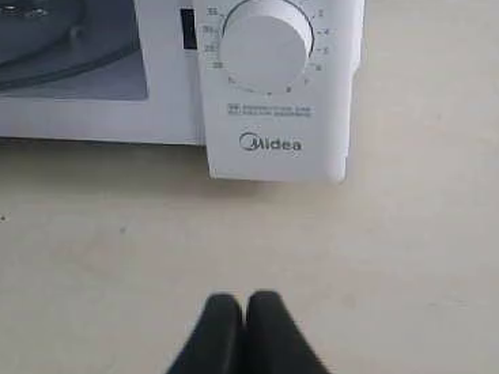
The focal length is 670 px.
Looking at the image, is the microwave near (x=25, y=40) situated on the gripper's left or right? left
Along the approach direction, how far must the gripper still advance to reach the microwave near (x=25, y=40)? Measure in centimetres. around 36.2 centimetres
